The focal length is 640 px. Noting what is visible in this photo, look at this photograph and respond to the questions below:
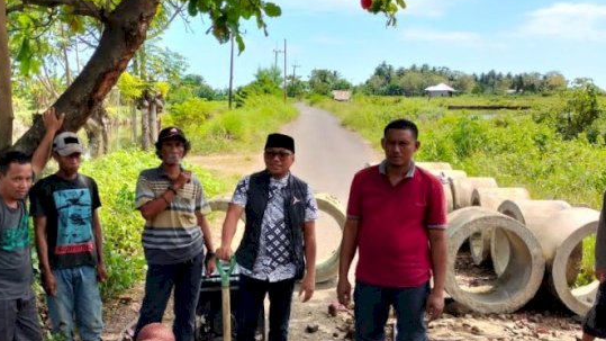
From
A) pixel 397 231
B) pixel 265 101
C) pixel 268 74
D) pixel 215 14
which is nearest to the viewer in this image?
pixel 397 231

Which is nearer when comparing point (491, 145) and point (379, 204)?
point (379, 204)

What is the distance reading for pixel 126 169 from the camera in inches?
429

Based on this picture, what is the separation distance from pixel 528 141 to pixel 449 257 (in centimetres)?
1123

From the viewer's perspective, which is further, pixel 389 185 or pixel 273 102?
pixel 273 102

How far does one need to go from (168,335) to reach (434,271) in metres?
1.95

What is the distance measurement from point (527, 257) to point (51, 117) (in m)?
4.53

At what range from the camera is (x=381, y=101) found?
5184cm

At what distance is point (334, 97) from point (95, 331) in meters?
63.4

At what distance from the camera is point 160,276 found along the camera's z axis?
4.05 m

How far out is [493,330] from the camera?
18.9 feet

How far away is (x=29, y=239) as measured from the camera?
144 inches

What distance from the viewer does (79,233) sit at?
12.8 feet

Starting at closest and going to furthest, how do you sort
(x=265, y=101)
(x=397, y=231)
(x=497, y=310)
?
(x=397, y=231) < (x=497, y=310) < (x=265, y=101)

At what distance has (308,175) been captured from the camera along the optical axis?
16449 millimetres

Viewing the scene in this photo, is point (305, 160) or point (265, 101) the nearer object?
point (305, 160)

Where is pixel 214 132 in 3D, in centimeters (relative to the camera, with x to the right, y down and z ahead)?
(-353, -151, 2516)

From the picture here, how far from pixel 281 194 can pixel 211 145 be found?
19.0 meters

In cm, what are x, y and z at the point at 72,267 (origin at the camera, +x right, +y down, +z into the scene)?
(-144, 60, 389)

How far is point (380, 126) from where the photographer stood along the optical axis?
100 ft

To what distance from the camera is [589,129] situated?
19.8 m

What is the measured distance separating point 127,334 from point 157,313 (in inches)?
37.3

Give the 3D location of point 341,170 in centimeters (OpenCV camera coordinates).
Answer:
(103, 0, 1751)
